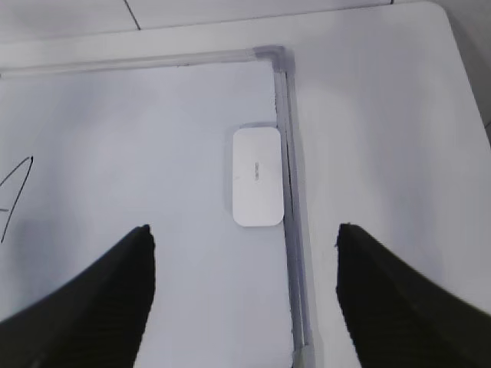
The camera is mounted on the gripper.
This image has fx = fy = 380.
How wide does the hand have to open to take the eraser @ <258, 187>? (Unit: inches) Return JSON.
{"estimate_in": 2.5}
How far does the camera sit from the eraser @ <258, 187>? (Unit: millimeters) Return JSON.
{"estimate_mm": 472}
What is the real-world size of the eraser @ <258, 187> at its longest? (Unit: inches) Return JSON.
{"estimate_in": 5.3}
